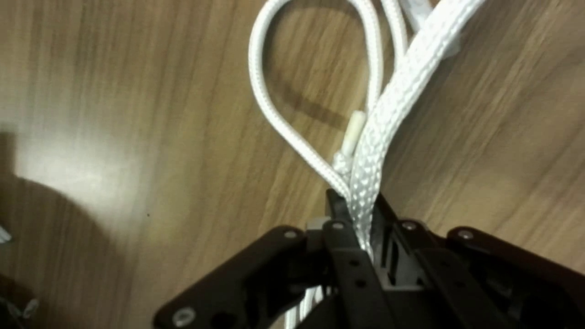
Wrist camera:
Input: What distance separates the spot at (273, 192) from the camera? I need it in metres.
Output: 0.196 m
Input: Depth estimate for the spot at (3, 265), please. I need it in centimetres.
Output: 21.1 cm
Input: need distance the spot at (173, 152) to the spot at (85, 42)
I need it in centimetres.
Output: 6.9 cm
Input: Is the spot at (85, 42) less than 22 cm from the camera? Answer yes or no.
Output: yes
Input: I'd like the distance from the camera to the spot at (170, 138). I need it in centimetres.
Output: 18.5 cm
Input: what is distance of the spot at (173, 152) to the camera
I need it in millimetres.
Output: 188 mm
